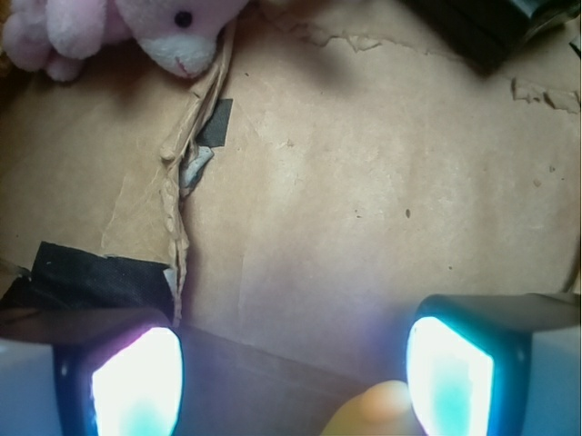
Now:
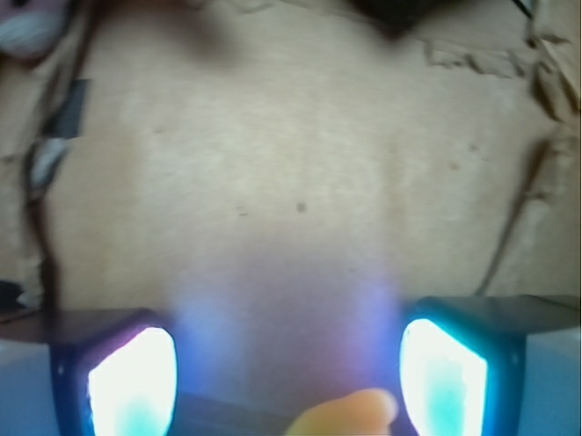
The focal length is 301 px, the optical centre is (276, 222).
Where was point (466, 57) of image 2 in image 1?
[543, 94]
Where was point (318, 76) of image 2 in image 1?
[424, 105]
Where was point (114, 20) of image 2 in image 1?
[251, 52]
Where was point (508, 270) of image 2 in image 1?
out of view
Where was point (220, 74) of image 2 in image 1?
[342, 101]
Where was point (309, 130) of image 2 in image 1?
[416, 149]
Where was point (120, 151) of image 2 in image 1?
[257, 160]
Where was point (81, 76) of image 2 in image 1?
[225, 96]
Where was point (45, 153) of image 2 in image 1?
[195, 157]
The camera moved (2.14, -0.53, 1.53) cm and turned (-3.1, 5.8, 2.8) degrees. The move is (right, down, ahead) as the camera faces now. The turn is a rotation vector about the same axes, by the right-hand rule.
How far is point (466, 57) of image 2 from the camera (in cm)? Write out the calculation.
In image 1: (543, 94)
Lens distortion: too large to triangulate
Depth ≈ 6.6 cm
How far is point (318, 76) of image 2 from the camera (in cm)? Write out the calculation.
In image 1: (424, 105)
Lens distortion: small
Corrected for the turn = (424, 105) rotated by (3.1, -5.8, -2.8) degrees = (385, 85)
Shift in x = 385 − 318 = 67 px
Pixels from centre = 385 − 276 = 109 px
Depth = (focal length × move right − pixels from centre × move ahead) / shift = (301 × 2.14 − 109 × 1.53) / 67 = (644.14 − 166.77) / 67 = 477.37 / 67 = 7.1 cm
